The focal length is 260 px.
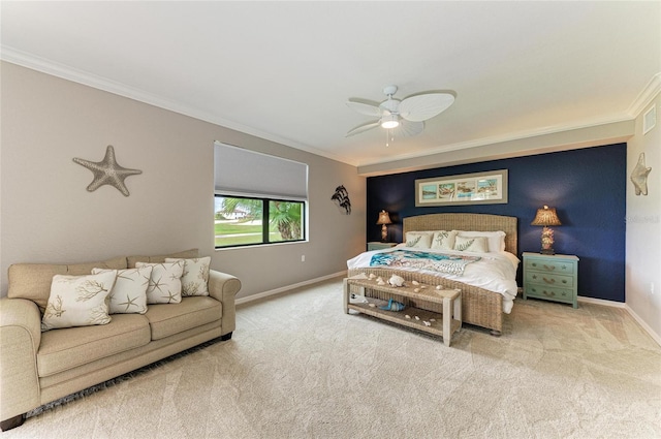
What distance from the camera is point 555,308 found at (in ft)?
11.8

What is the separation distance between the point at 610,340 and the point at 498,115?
9.00ft

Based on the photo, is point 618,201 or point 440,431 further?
point 618,201

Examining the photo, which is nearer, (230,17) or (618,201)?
(230,17)

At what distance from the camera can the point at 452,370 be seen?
2.16 metres

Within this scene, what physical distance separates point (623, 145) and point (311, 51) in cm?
446

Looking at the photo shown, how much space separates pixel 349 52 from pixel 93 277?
2750 millimetres

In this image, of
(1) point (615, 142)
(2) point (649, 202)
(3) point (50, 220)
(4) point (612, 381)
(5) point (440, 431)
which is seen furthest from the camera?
(1) point (615, 142)

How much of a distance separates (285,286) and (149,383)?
2567mm

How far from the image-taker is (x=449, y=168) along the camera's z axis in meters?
5.12

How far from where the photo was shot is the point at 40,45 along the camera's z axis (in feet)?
6.83

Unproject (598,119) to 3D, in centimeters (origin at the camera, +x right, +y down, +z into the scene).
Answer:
(352, -131, 341)

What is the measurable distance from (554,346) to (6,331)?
167 inches

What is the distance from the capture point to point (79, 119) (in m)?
2.49

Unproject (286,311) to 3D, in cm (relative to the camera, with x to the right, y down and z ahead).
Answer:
(-59, 123, 349)

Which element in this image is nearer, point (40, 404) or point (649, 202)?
point (40, 404)

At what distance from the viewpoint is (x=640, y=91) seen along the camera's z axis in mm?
2709

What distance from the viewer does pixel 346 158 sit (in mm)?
5617

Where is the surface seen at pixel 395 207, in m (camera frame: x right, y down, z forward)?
(1.47, -0.28, 5.92)

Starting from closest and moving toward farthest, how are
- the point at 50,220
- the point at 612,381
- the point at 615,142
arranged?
the point at 612,381
the point at 50,220
the point at 615,142

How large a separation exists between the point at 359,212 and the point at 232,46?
4583mm

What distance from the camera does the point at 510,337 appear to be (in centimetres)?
273

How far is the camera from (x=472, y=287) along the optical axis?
2.92 meters
